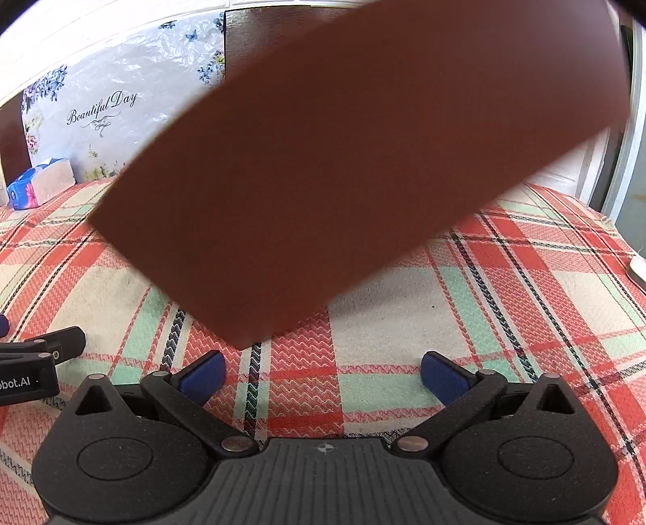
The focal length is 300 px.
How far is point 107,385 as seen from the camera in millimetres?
69

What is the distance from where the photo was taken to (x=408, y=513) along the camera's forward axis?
0.040 m

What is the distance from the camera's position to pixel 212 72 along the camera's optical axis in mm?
318

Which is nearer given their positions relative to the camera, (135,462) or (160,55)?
(135,462)

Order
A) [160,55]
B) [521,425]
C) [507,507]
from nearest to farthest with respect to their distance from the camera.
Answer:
[507,507] < [521,425] < [160,55]

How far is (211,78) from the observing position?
32.3 centimetres

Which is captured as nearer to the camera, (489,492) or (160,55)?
(489,492)

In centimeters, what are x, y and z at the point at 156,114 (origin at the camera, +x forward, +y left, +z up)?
(33.9, 25.9, 25.4)

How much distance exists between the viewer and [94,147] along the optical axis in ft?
1.129

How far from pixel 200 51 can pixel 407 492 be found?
0.480 meters

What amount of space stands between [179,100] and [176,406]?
43.7 cm

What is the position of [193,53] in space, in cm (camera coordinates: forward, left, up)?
(29.3, 19.0, 32.1)

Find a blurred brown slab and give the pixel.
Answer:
[343,170]

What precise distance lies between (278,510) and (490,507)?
3.8 centimetres

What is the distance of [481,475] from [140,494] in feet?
0.213

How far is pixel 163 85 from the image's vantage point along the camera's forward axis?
0.313 m

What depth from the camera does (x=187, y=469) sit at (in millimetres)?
46

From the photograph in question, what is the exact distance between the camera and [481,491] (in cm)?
4.0
